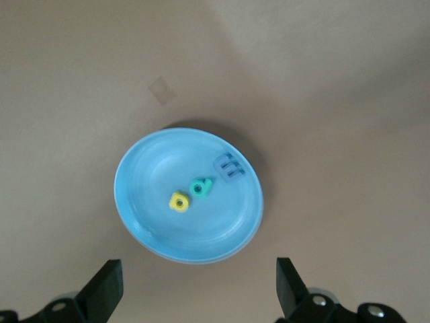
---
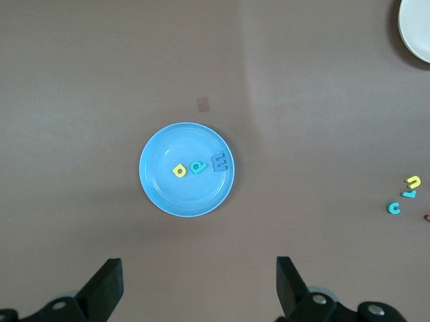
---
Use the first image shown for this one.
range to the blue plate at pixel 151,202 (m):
0.368
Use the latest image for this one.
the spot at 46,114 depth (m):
0.560
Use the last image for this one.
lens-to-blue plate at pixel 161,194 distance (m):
0.560
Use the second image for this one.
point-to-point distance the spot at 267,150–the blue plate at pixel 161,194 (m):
0.247
